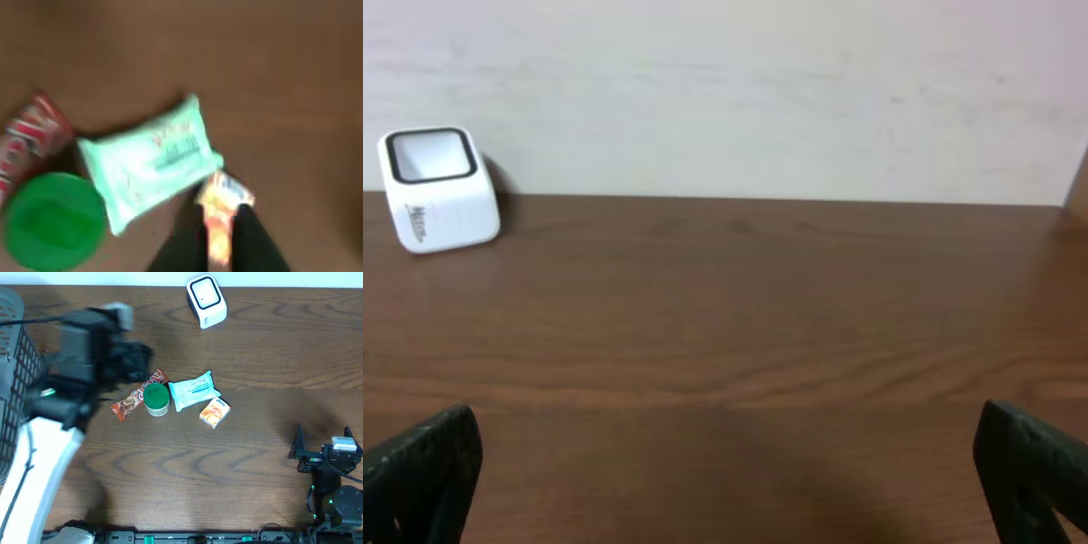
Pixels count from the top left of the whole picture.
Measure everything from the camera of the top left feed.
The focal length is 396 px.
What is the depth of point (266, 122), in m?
0.476
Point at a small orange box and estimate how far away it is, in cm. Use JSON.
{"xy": [225, 193], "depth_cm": 39.0}
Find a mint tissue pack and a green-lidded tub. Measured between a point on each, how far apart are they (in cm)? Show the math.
Mint tissue pack: at (149, 164), depth ≈ 36.2 cm
Green-lidded tub: at (52, 222), depth ≈ 26.3 cm
Gap across the image ≈ 5.2 cm
Depth gap = 36.2 - 26.3 = 9.9 cm
Straight-line distance = √(gap across the image² + depth gap²) = √(5.2² + 9.9²) = 11.2 cm
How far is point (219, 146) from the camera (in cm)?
43.6
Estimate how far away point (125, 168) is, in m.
0.352
